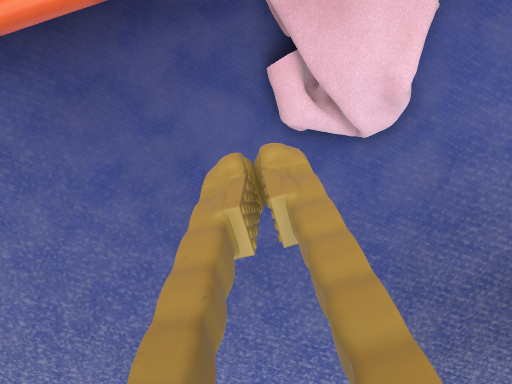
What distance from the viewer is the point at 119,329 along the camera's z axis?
1.904ft

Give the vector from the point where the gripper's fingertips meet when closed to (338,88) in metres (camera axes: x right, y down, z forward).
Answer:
(0.075, -0.091, 0.250)

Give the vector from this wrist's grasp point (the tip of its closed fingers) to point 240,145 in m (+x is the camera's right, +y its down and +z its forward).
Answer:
(-0.018, -0.045, 0.311)

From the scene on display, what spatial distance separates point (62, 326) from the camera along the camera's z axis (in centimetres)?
57.7

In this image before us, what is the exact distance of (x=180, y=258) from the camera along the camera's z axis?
0.398 ft

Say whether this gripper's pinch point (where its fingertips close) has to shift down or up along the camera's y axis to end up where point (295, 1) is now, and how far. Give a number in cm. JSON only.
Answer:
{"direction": "up", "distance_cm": 16.2}

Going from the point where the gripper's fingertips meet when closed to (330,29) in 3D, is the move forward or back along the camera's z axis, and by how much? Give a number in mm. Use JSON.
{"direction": "forward", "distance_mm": 230}

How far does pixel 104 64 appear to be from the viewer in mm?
449

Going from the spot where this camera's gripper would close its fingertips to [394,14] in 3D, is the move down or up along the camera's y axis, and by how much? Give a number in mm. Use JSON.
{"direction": "up", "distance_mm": 147}

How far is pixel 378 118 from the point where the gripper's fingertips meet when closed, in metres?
0.30

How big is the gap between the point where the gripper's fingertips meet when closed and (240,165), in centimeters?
1.5

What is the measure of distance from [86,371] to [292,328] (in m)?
0.28

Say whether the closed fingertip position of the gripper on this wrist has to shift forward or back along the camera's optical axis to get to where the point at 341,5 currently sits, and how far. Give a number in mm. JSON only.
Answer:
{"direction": "forward", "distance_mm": 221}

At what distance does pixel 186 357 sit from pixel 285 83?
0.37 metres

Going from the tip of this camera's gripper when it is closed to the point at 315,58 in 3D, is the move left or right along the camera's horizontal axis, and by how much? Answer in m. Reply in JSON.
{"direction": "right", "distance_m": 0.053}

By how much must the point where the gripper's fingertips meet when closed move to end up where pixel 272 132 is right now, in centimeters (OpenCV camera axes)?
(1.6, -5.8, 30.6)

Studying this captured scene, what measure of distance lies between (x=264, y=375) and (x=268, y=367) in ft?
0.05

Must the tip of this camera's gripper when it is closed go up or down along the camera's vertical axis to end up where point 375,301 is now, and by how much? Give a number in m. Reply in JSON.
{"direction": "down", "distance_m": 0.024}

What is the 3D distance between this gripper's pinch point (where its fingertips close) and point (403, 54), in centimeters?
28.0

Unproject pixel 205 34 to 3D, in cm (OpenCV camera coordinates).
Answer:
(-4.8, -15.0, 44.0)
